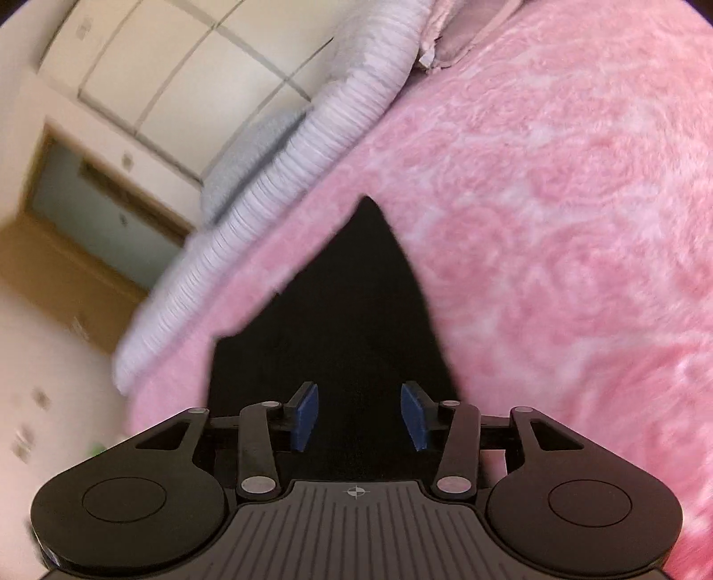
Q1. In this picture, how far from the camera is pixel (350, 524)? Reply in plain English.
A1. Estimated at 1.8 inches.

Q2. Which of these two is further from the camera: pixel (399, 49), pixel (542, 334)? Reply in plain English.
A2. Pixel (399, 49), I'd say.

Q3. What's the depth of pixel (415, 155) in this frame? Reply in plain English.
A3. Roughly 18.7 inches from the viewpoint.

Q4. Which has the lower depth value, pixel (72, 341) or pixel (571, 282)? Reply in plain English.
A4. Pixel (571, 282) is nearer the lens.

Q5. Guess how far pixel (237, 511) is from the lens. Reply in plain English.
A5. The camera is 1.9 inches from pixel (237, 511).

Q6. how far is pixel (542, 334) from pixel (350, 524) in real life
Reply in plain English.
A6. Around 7.8 inches.

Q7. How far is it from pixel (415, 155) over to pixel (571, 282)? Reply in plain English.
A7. Roughly 14.1 inches in a straight line.

